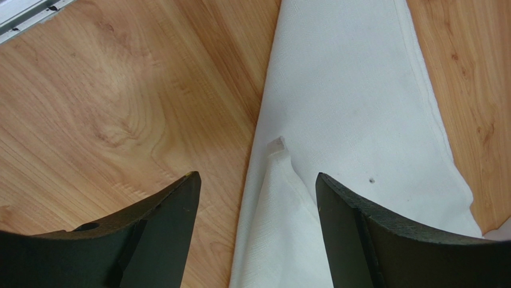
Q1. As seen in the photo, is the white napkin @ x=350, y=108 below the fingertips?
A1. No.

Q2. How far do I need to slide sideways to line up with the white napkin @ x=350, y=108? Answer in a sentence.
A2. It comes to 8 cm to the right.

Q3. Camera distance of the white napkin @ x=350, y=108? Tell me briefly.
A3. Close to 21 cm.

